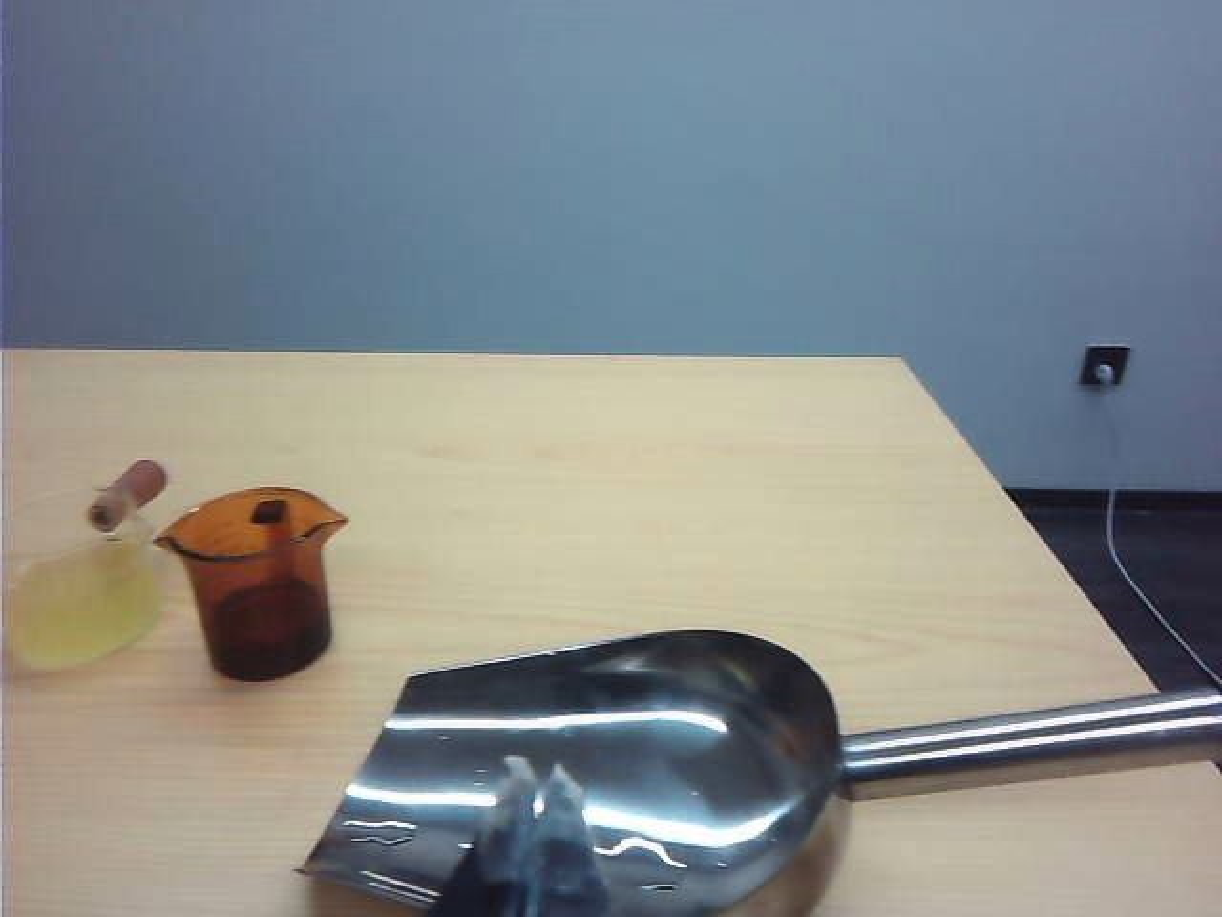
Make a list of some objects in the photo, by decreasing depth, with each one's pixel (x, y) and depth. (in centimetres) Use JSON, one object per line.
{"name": "black wall socket", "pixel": [1114, 356], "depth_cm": 189.0}
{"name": "clear glass beaker", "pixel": [75, 593], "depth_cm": 35.8}
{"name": "amber glass beaker", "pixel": [252, 562], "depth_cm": 33.5}
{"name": "metal scoop", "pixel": [716, 774], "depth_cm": 29.2}

